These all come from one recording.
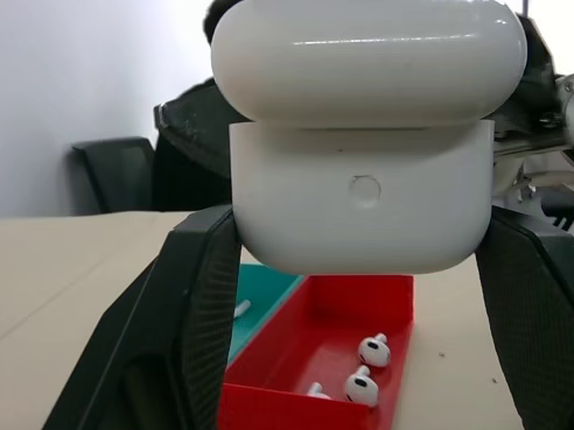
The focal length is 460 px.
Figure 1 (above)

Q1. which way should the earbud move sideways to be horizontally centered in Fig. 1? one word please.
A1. left

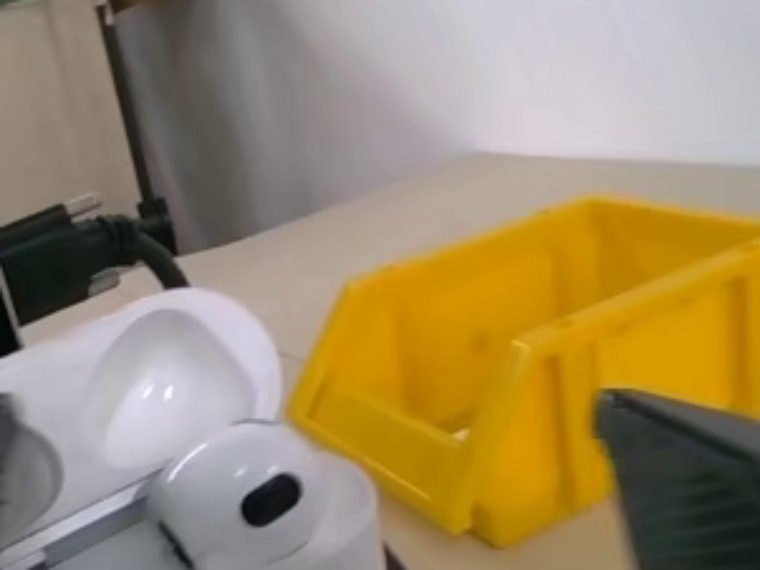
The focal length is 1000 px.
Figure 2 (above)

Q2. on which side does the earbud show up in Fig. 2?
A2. left

